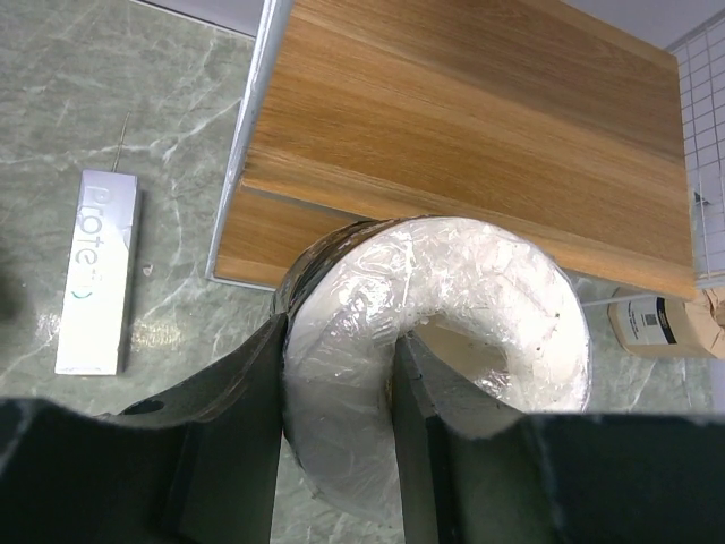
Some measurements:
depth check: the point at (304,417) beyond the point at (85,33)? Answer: No
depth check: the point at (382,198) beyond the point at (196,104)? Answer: No
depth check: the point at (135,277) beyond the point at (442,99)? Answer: Yes
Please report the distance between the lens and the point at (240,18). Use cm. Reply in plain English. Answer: Around 47.4 centimeters.
